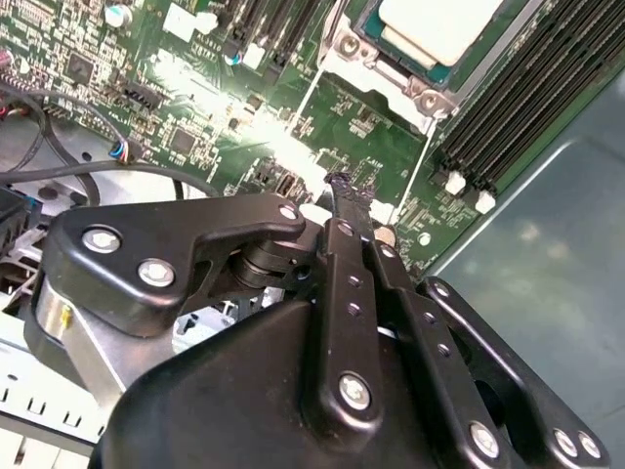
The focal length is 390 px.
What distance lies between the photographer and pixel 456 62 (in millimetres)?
176

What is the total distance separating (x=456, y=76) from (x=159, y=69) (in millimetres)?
143

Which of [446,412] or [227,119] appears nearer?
[446,412]

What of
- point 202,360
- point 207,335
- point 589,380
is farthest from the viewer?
point 589,380

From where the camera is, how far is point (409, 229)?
9.01 inches

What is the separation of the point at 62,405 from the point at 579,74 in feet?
0.99

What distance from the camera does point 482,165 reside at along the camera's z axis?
0.20m

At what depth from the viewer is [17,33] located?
0.600 feet

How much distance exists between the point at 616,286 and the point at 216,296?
0.24 metres

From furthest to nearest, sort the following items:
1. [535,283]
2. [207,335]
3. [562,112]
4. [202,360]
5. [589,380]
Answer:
[589,380] > [535,283] > [562,112] > [207,335] > [202,360]

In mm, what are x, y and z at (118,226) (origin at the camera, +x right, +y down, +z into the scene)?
(-37, -1, 75)

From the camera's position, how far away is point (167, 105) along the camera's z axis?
198 mm

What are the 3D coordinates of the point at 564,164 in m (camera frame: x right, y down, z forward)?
(0.123, -0.033, 0.185)

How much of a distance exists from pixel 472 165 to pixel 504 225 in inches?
1.45

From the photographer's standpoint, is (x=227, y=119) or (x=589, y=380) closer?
(x=227, y=119)

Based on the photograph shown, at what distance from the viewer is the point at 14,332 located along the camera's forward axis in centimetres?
17.7

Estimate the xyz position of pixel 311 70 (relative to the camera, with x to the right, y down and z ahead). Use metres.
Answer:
(0.000, -0.078, 0.186)

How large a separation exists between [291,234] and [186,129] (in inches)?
4.87

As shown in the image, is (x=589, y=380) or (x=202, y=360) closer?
(x=202, y=360)

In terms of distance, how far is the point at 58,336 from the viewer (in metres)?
0.07

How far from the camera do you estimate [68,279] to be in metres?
0.07

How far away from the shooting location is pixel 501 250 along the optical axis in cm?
21.3

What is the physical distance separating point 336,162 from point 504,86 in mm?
89
